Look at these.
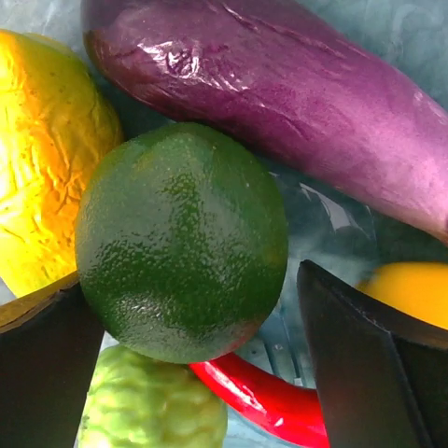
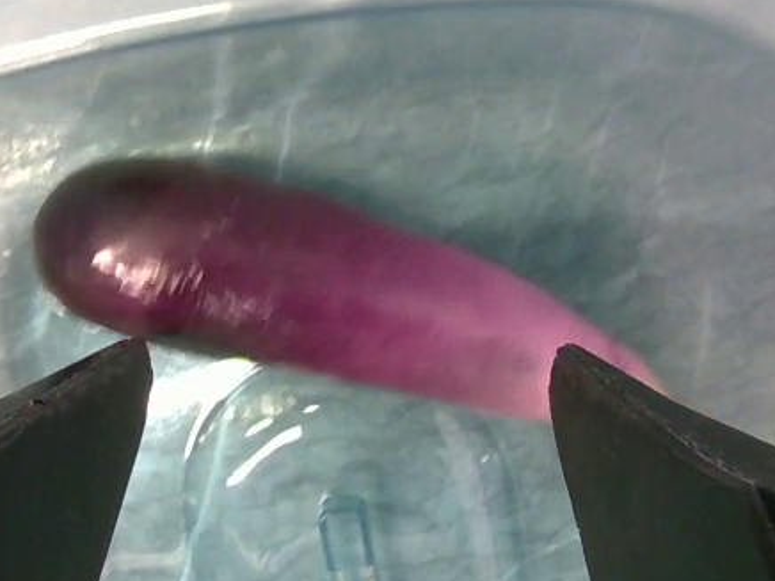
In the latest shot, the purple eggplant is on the left.
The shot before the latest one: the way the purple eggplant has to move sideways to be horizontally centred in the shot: left.
